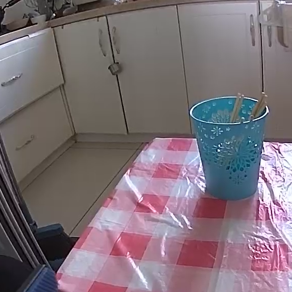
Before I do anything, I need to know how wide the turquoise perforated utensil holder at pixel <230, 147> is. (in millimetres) around 112 mm
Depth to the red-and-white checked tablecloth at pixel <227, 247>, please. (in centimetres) around 48 cm
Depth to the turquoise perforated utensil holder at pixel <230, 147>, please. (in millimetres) around 508 mm
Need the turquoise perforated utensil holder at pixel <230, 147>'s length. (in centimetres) around 20 cm
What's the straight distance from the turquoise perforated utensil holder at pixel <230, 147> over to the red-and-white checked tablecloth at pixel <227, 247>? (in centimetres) around 16 cm
